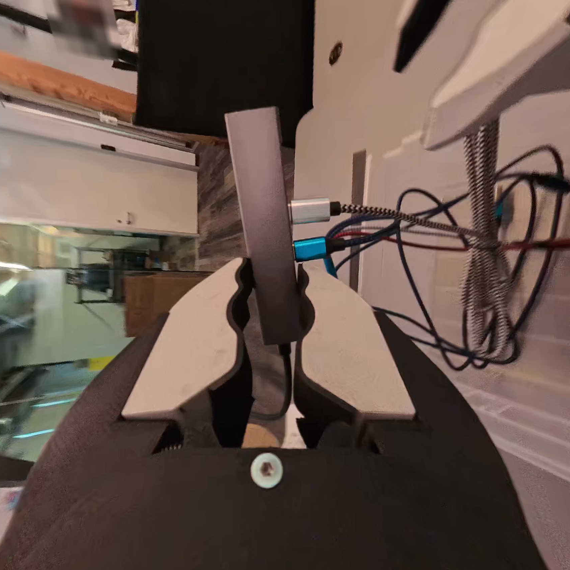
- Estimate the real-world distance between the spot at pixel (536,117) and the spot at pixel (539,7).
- Approximately 224 mm.
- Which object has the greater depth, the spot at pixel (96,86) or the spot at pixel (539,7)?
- The spot at pixel (96,86).
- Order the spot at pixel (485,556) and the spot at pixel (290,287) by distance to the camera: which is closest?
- The spot at pixel (485,556).
